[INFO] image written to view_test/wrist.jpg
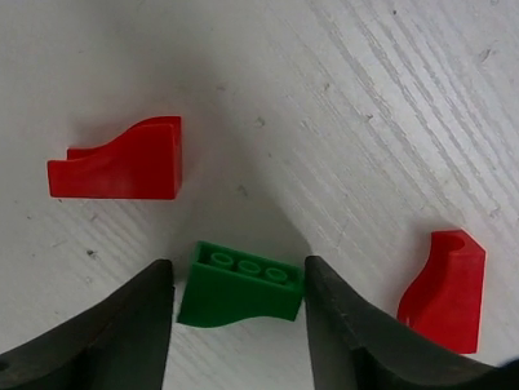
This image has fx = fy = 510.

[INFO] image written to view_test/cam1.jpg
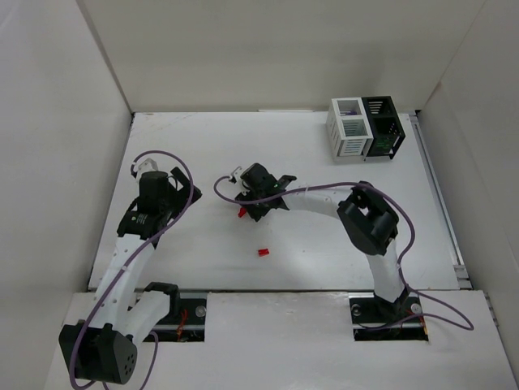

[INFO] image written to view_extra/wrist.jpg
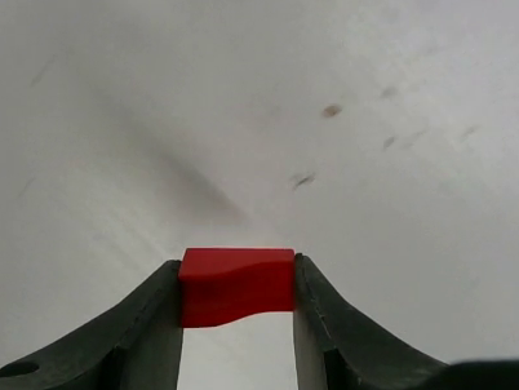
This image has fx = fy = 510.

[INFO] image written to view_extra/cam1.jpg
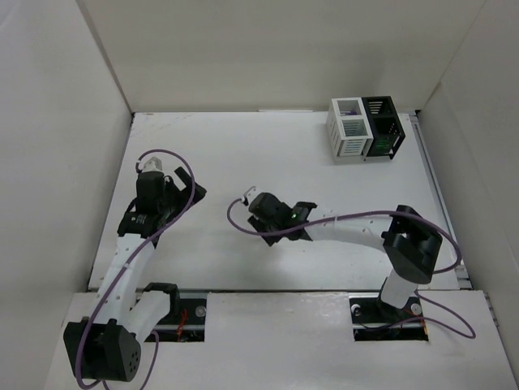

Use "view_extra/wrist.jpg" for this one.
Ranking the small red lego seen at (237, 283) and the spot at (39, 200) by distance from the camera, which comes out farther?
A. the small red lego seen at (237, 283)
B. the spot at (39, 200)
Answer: B
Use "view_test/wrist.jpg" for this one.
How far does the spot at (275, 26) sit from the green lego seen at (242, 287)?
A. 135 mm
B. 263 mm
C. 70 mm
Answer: C
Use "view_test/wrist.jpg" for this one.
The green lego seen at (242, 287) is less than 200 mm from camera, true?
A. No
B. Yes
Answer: B
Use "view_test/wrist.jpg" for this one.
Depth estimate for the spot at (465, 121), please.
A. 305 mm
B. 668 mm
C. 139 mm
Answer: C
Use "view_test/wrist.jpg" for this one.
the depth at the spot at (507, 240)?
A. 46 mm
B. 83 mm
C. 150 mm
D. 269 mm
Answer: C
